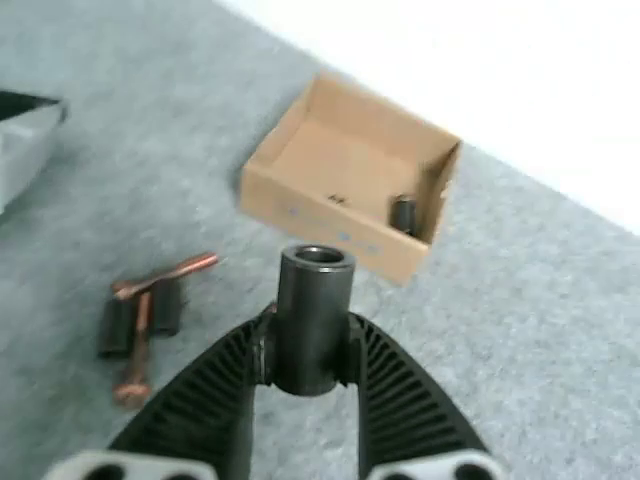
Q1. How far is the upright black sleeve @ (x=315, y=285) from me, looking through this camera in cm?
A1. 10.3 cm

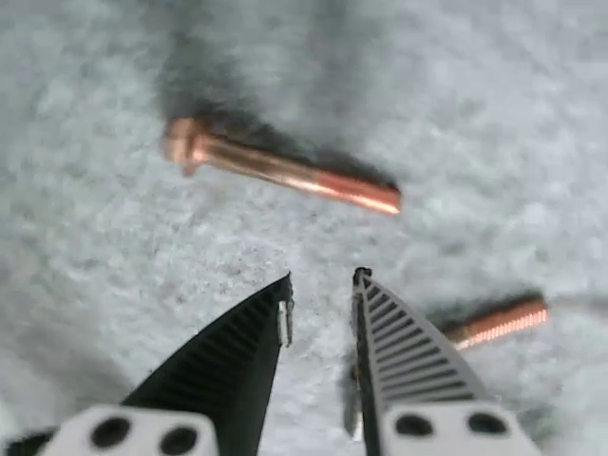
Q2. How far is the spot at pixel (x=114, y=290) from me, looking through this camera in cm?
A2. 18.1 cm

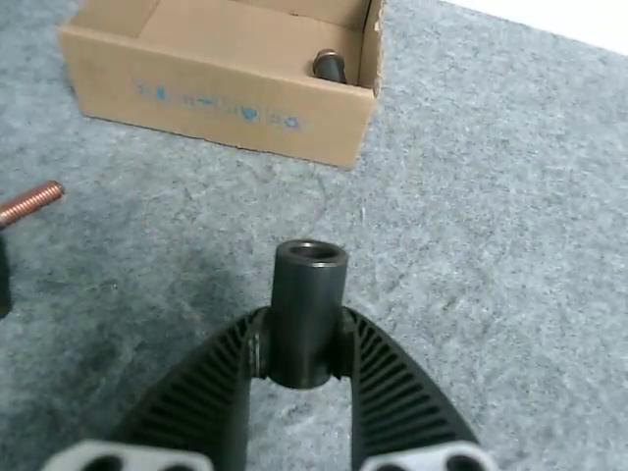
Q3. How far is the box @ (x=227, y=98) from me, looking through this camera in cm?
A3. 21.9 cm

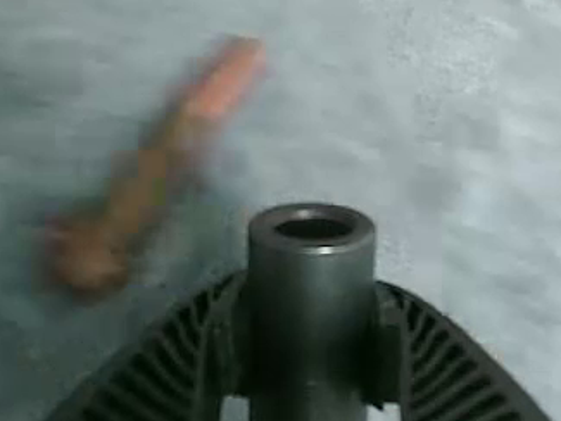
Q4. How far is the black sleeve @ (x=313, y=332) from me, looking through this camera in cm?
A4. 11.5 cm

